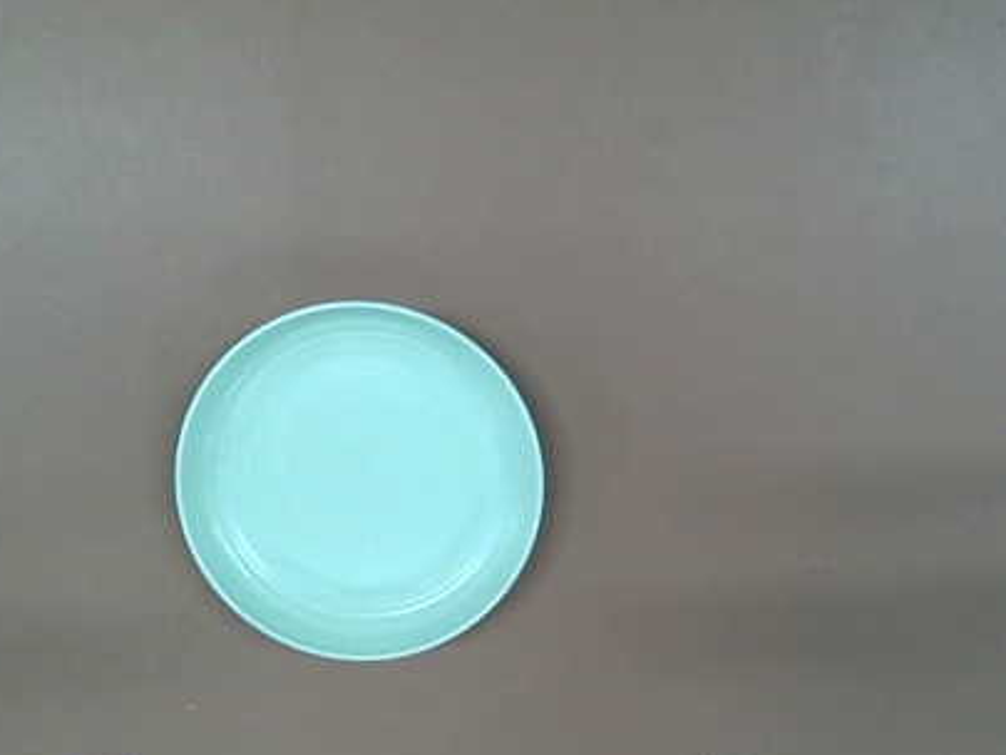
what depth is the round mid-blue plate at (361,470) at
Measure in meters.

Estimated at 0.53 meters.

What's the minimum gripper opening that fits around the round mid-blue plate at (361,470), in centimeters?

Looks like 20 centimeters.

